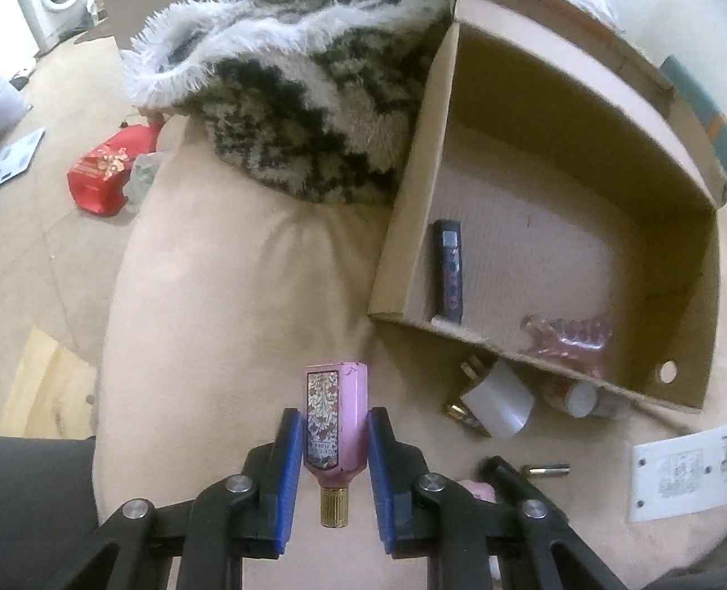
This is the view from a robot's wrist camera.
1. Point [580, 116] — depth (cm)? Digits only.
18.8
2. Point [82, 124] and point [484, 156]: which of them is farther from the lens?
point [82, 124]
3. Calculate the distance from point [64, 287] to point [329, 168]. (in cm) Digits only.
81.8
4. What is the distance between the camera and point [64, 287] (cm)? Digits only.
62.8
5. Quick one: depth of point [329, 168] (cm)? Digits only.
25.1
6. Is point [515, 313] less than 10 cm from the camera?
no
7. How far does the camera sit from point [76, 249] (cm)? Digits only.
66.6
